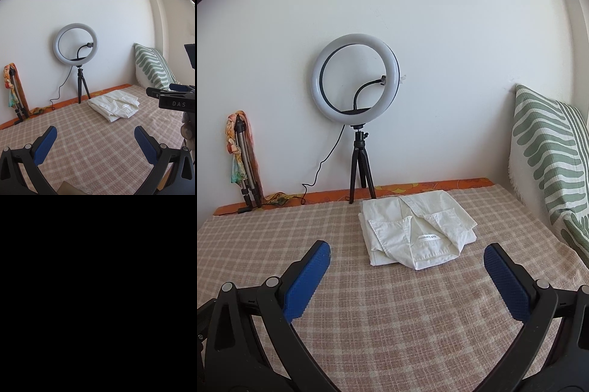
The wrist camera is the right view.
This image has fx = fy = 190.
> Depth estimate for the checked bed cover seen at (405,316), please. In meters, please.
0.253 meters.
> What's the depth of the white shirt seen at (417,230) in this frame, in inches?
15.4 inches.
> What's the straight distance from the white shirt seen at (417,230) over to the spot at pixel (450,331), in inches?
8.7 inches.
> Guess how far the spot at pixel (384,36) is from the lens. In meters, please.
0.388 meters.
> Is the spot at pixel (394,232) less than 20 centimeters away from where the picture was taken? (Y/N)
N.
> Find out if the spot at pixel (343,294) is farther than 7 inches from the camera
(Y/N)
Y.
